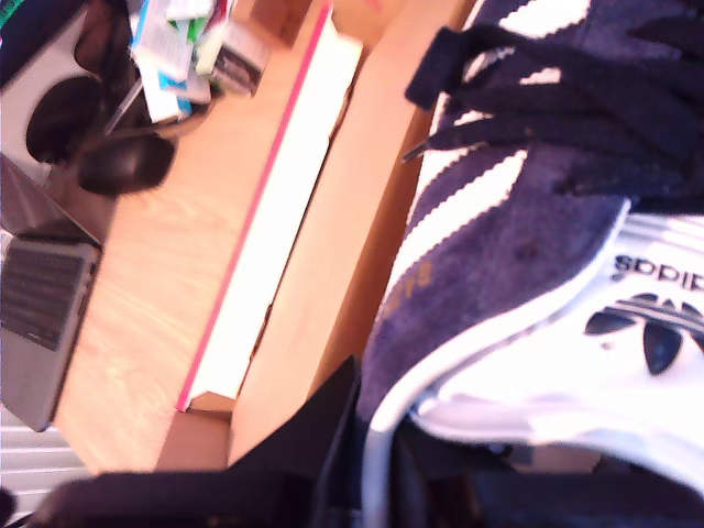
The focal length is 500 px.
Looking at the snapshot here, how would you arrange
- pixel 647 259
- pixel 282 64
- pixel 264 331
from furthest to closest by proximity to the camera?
pixel 282 64
pixel 264 331
pixel 647 259

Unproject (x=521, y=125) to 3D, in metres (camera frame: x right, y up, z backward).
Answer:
(0.030, 0.025, -0.092)

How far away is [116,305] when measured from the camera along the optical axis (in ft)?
1.887

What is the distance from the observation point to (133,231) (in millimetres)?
597

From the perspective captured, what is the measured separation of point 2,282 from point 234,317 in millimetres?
597

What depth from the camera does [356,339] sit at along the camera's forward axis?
8.74 inches

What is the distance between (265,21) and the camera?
463 mm

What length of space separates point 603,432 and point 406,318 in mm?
36

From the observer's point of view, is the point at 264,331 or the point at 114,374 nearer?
the point at 264,331

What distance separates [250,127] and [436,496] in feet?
1.577

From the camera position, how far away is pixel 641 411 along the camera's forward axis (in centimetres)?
7.4

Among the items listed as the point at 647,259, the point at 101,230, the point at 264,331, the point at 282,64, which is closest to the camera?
the point at 647,259

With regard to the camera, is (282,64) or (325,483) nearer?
(325,483)

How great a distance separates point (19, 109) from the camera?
74.9 centimetres

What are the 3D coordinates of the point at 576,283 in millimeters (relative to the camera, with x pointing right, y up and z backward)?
(33, -3, -77)

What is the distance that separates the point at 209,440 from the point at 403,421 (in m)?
0.298

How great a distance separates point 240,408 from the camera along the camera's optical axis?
0.376 m

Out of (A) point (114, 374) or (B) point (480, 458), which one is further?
(A) point (114, 374)

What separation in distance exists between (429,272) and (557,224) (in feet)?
0.079

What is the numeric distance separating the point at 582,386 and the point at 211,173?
500 millimetres

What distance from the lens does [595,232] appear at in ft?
0.256

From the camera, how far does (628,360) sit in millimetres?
76

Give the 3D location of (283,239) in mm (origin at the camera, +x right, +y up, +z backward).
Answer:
(-61, 20, -404)
